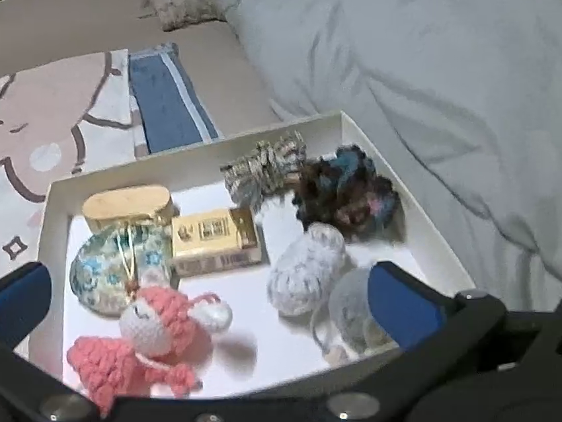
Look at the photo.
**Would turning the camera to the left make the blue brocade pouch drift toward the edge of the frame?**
No.

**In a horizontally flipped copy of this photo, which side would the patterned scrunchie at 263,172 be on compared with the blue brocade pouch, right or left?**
Left.

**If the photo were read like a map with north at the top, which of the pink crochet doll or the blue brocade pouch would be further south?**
The pink crochet doll.

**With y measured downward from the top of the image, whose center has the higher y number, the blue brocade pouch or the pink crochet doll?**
The pink crochet doll.

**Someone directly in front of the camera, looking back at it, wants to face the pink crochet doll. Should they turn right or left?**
Right.

